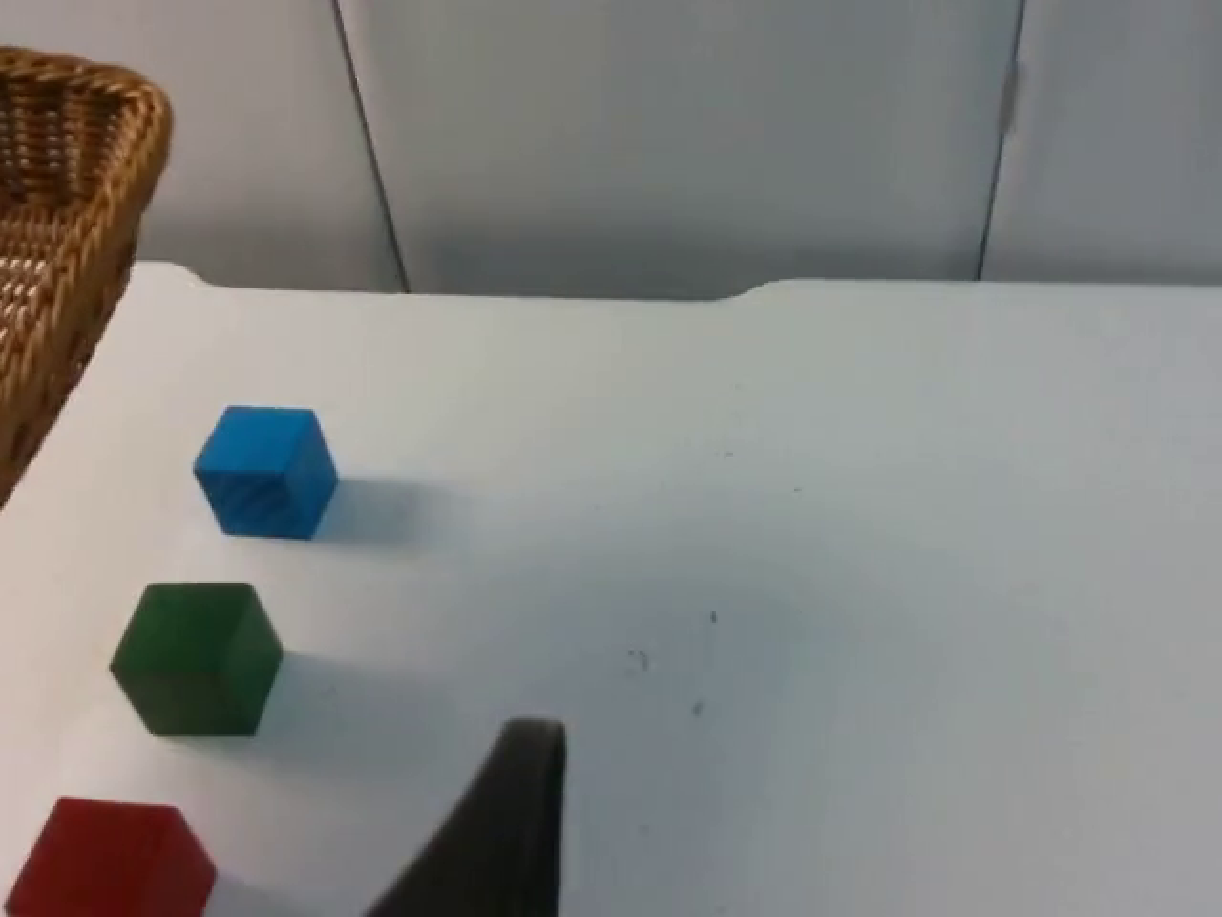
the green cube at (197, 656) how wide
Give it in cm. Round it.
8 centimetres.

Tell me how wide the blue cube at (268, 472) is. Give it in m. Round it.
0.08 metres.

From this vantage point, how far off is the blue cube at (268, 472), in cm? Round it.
59 centimetres.

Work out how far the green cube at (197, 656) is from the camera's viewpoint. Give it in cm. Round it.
50 centimetres.

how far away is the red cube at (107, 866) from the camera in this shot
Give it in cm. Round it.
43 centimetres.

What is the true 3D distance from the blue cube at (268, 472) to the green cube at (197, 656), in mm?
119 millimetres.

